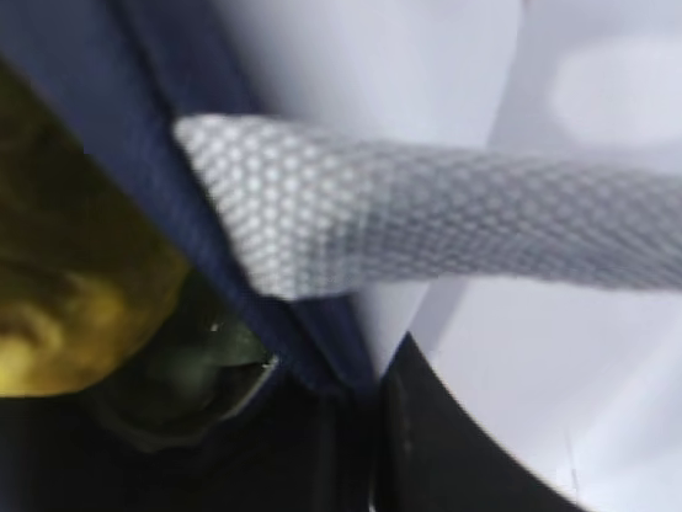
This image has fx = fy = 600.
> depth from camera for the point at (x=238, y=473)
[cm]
7.1
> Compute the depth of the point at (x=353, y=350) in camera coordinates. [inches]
4.0
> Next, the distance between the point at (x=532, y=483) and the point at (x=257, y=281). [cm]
5.2
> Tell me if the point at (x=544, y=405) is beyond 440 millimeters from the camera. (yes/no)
no
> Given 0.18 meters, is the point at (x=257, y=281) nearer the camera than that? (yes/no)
yes
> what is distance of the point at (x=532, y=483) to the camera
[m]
0.067
